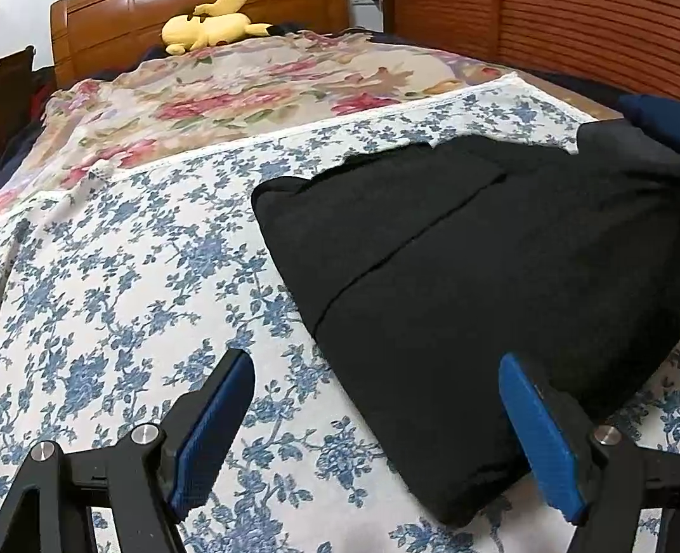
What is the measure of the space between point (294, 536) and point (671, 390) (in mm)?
245

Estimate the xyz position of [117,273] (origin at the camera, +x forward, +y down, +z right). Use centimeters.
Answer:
(36.0, -0.1, -23.1)

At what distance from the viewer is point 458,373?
0.512 feet

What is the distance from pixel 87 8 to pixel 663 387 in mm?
1994

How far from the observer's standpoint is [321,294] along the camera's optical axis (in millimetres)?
219

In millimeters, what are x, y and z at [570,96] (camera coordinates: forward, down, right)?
(567, -327, 415)

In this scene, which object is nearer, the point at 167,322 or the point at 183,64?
the point at 167,322

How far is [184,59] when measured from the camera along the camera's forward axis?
1167 mm

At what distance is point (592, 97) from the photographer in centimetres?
56.5

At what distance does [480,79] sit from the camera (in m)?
0.659

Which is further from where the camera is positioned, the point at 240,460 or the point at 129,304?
the point at 129,304

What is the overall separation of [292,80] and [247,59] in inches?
15.86

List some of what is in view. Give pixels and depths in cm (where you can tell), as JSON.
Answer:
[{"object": "yellow plush toy", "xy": [209, 27], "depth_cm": 121.7}, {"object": "blue-flowered bedspread", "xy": [101, 287], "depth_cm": 34.3}, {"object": "folded black garment", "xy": [481, 262]}]

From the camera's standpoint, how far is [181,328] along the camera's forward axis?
0.295 m

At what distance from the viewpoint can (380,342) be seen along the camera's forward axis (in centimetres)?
18.5

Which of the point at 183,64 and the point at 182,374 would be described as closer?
the point at 182,374

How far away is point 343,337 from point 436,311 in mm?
50

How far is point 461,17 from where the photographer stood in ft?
3.219
